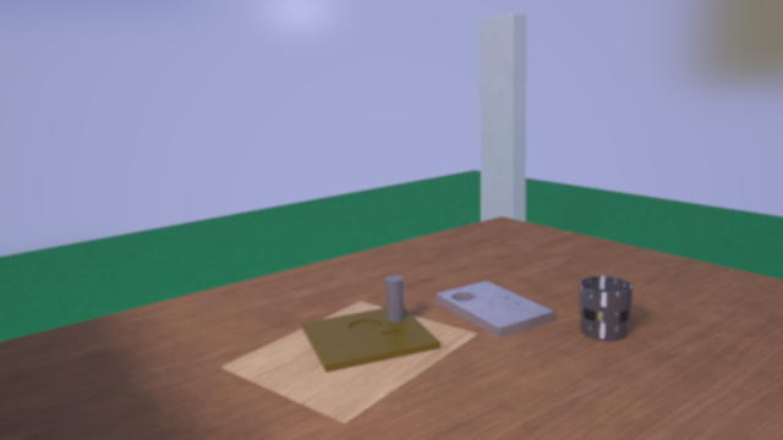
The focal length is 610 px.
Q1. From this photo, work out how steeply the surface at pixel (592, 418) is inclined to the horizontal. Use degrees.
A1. 0

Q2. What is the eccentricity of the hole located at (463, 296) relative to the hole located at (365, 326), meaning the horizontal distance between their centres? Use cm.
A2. 18.6

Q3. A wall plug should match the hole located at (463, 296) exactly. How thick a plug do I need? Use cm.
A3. 4.0

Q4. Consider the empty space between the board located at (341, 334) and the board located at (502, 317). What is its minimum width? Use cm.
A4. 6.8

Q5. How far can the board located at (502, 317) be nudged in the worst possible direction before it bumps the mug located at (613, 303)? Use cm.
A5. 4.2

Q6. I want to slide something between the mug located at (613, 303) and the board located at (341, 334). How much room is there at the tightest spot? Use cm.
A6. 21.4

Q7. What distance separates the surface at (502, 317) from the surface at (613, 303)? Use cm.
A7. 16.5

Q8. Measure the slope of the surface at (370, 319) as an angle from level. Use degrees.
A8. 5

